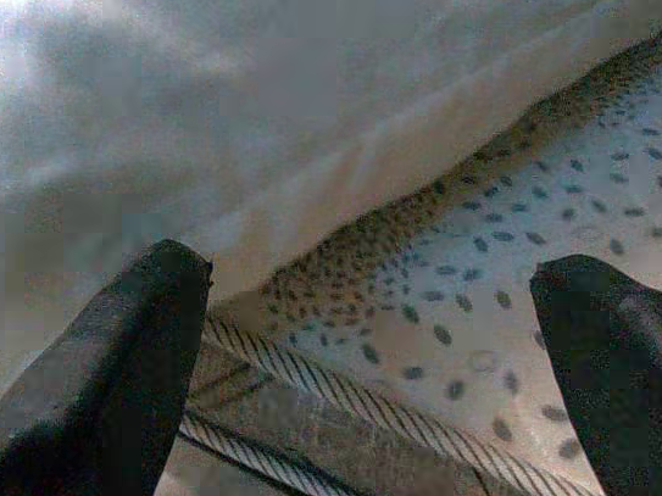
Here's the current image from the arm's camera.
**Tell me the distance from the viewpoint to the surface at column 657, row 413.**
~65 mm

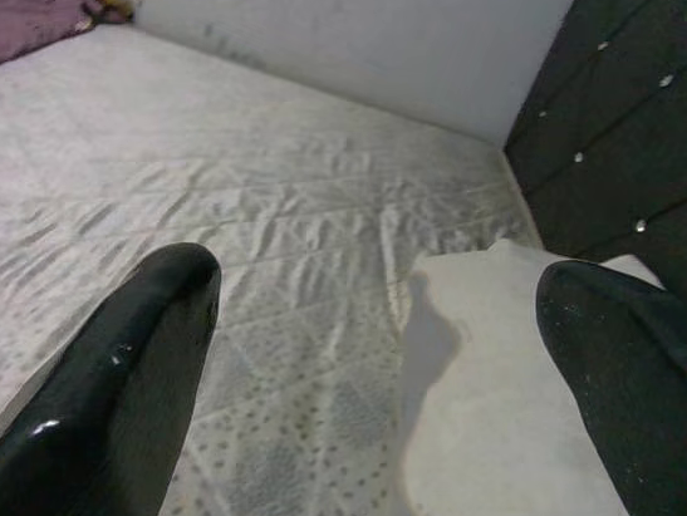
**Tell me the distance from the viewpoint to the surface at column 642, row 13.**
~841 mm

